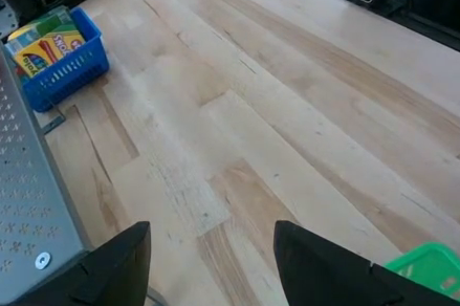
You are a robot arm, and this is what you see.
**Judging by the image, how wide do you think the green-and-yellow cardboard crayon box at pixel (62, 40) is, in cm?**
4 centimetres

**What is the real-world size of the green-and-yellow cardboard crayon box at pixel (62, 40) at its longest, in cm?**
9 centimetres

